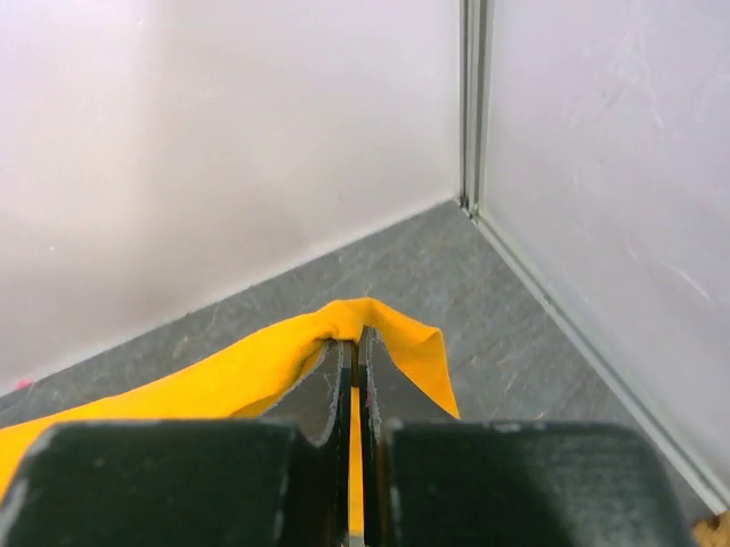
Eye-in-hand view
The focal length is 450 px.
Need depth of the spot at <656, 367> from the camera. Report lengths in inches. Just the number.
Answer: 20.0
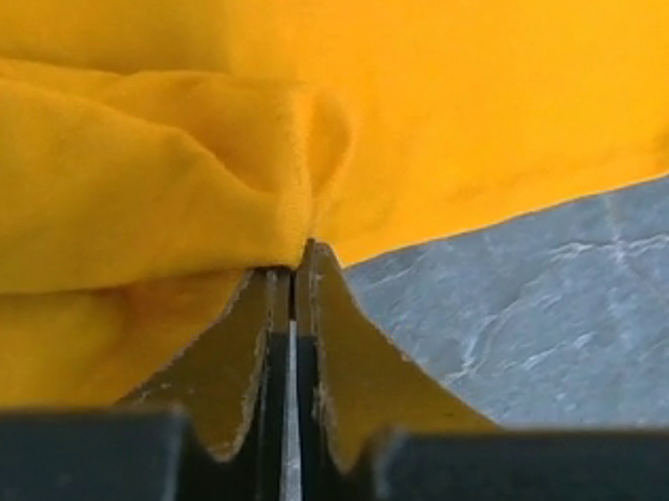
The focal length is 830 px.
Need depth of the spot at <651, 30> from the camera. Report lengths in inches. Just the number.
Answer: 10.3
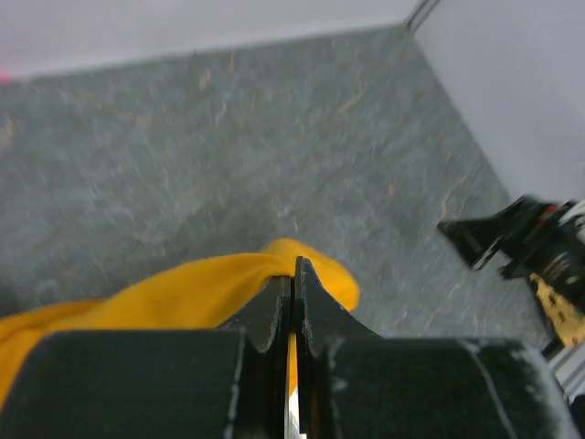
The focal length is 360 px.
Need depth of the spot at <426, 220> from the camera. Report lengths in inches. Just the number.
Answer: 24.8
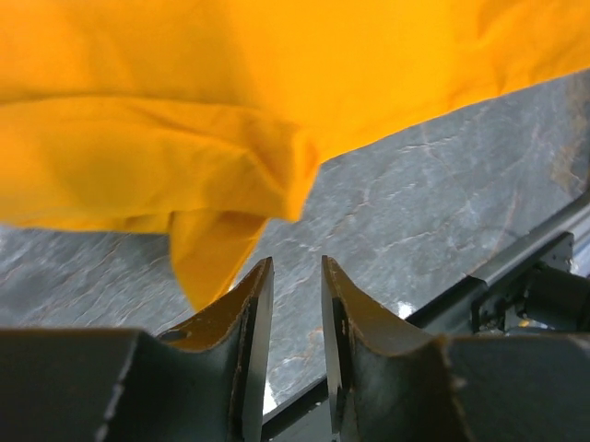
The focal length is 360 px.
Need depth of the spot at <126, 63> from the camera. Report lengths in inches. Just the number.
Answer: 6.1
